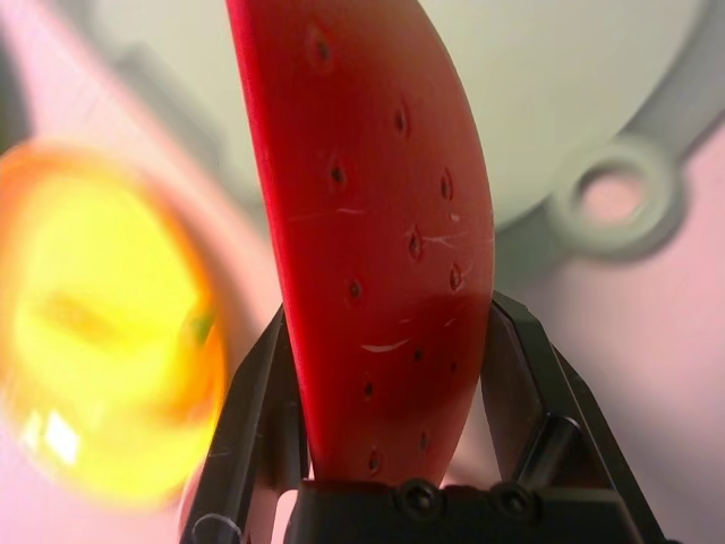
Please tell me whether pixel [446, 20] or pixel [360, 422] is farther from the camera.
A: pixel [360, 422] B: pixel [446, 20]
B
How far away from the viewer does pixel [630, 94] sit?
A: 5.6 inches B: 2.8 inches
A
checking depth order, pixel [30, 83] or pixel [615, 143] nearer the camera?
A: pixel [30, 83] B: pixel [615, 143]
B
Estimate depth: pixel [281, 158].
A: 2.5 inches B: 5.1 inches C: 1.2 inches D: 10.5 inches
A
Depth of pixel [719, 277] from the viewer?
A: 5.6 inches B: 2.8 inches
A
how far pixel [719, 277] from pixel [615, 143]
A: 2.1 inches B: 8.4 inches C: 3.4 inches D: 5.3 inches
A
